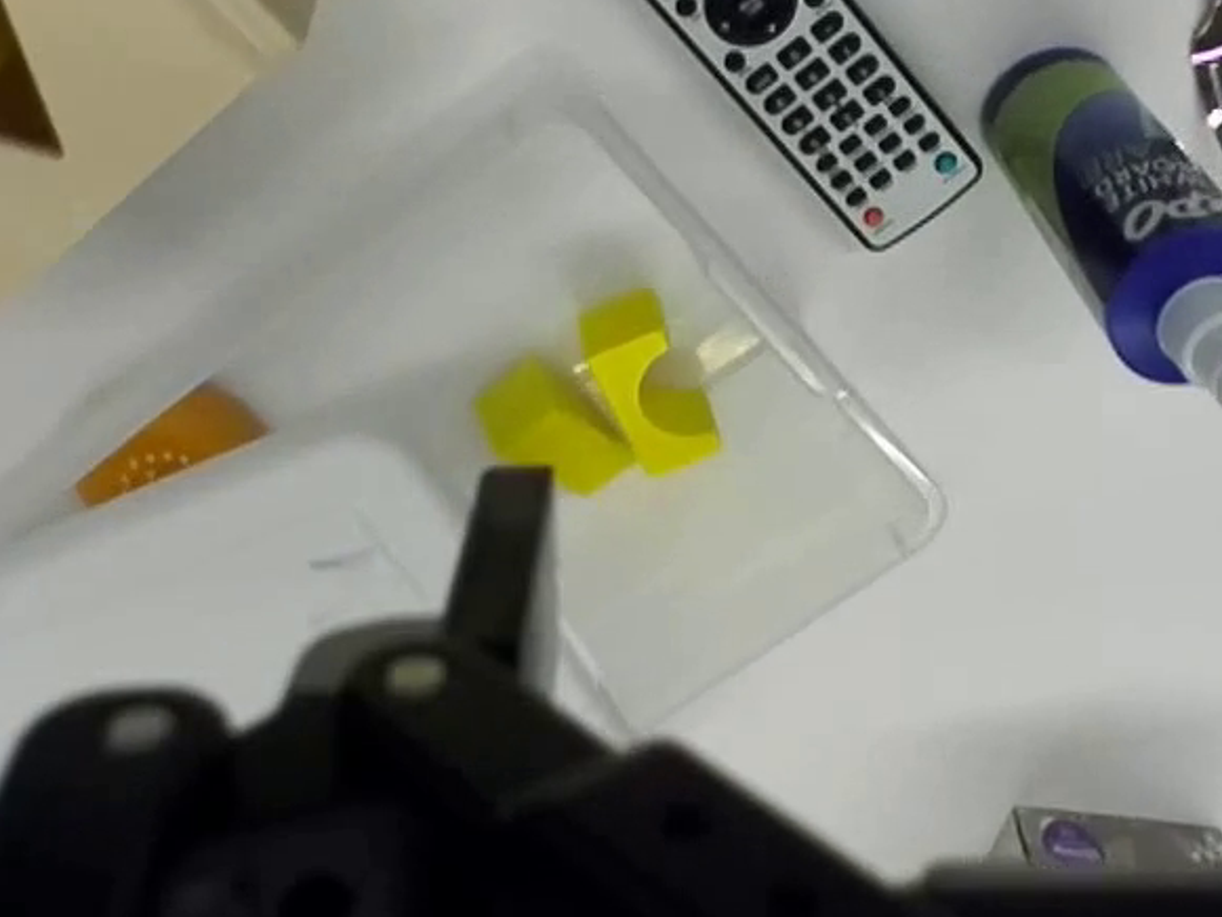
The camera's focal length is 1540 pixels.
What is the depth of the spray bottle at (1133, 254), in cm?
43.4
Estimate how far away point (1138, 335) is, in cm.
43.4
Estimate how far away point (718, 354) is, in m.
0.588
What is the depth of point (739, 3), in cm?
49.3
